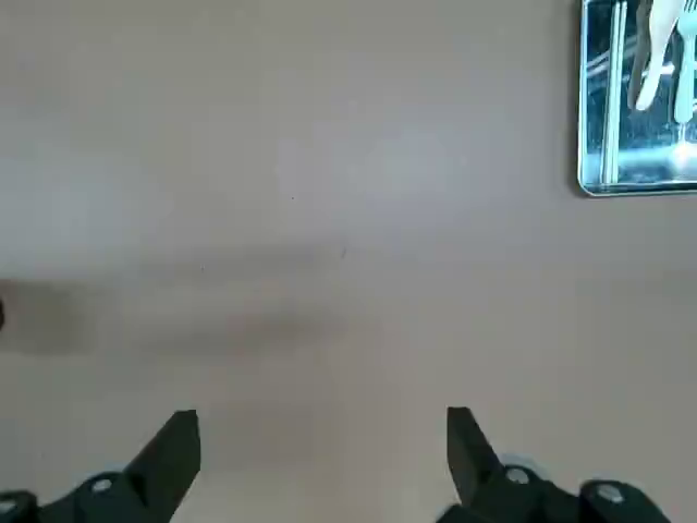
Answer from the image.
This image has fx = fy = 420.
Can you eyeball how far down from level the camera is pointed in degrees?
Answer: 83
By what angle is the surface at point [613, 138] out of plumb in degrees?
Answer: 88
